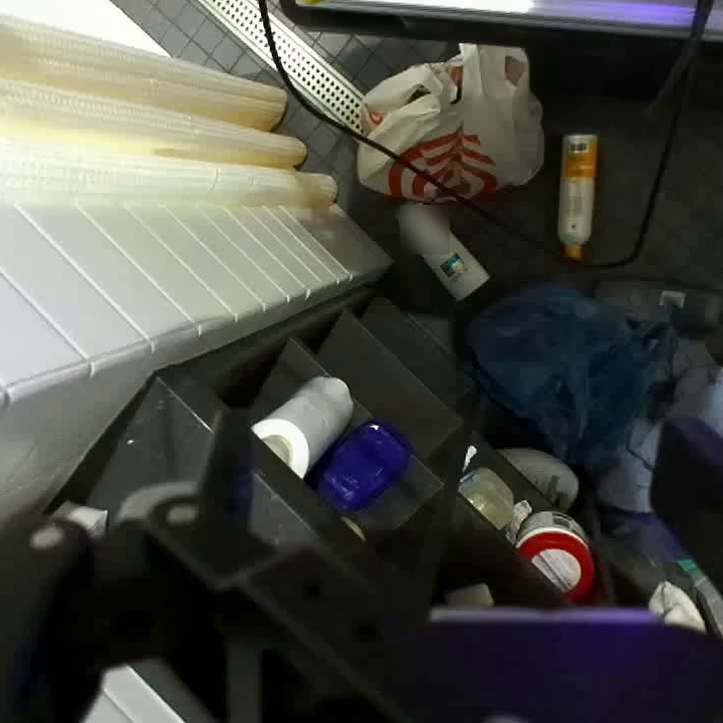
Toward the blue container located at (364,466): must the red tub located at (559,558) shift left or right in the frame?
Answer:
left
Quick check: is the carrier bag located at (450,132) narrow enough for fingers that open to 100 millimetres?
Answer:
no
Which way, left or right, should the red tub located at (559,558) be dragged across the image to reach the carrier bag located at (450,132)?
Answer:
left
